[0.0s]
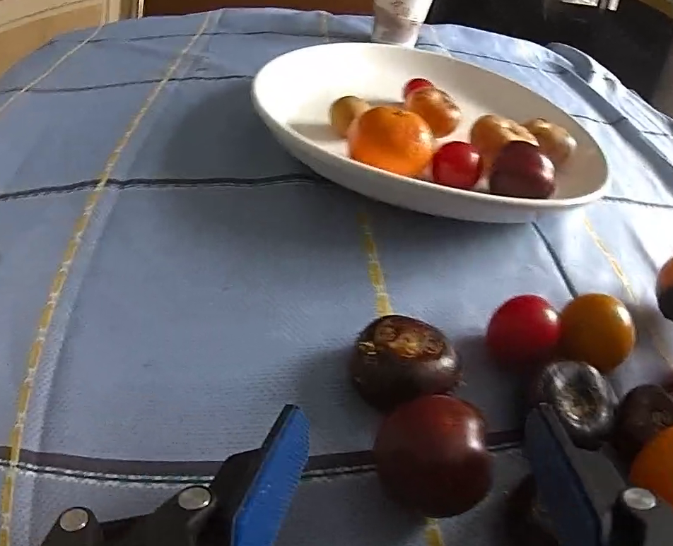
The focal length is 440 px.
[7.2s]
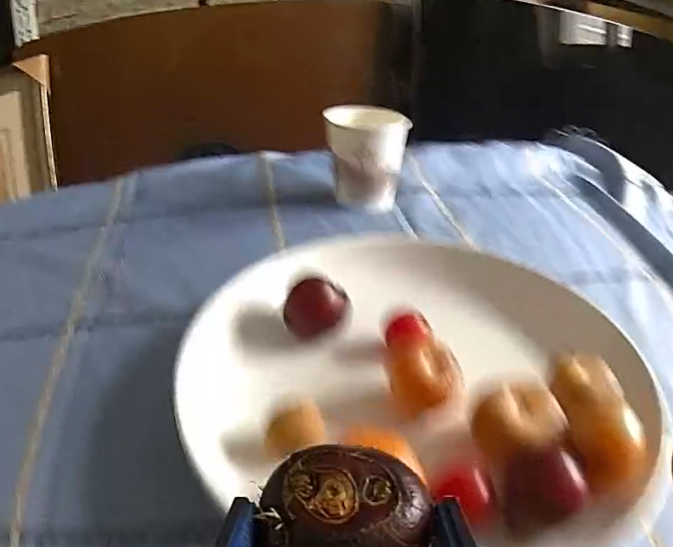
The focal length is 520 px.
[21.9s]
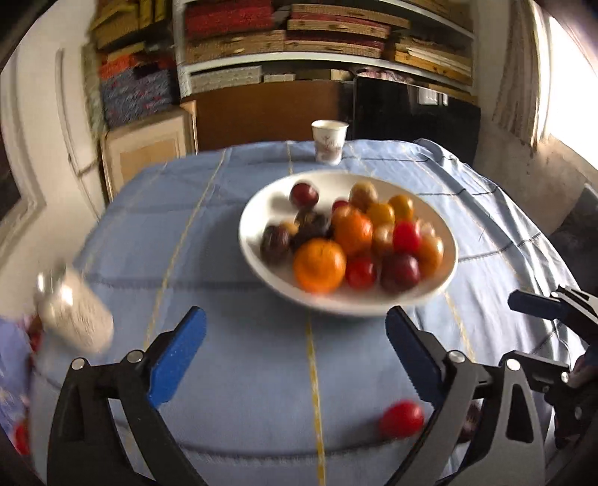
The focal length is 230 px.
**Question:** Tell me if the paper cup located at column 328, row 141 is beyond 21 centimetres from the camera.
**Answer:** Yes.

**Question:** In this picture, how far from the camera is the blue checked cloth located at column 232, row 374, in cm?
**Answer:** ~16.5 centimetres.

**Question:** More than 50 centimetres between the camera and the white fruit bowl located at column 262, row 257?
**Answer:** No.

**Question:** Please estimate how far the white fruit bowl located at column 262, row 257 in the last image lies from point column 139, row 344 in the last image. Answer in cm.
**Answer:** ~15.8 centimetres.

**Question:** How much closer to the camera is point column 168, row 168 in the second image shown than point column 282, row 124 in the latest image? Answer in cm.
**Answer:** 58.8 centimetres.

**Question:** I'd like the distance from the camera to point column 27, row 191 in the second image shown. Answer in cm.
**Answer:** ~107.7 centimetres.

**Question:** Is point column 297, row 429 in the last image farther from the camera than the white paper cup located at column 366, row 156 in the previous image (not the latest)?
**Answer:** No.

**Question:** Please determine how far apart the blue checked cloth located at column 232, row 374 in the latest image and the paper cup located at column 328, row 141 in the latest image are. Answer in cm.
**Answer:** ~42.4 centimetres.

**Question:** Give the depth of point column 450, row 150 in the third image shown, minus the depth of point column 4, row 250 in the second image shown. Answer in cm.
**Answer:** 74.3 centimetres.

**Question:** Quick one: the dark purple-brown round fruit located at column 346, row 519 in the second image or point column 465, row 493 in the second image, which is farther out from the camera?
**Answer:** Point column 465, row 493 in the second image.

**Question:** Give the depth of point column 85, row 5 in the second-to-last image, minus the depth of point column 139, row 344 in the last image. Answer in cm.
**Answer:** 86.7 centimetres.

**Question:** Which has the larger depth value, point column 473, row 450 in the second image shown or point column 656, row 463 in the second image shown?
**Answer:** Point column 473, row 450 in the second image shown.

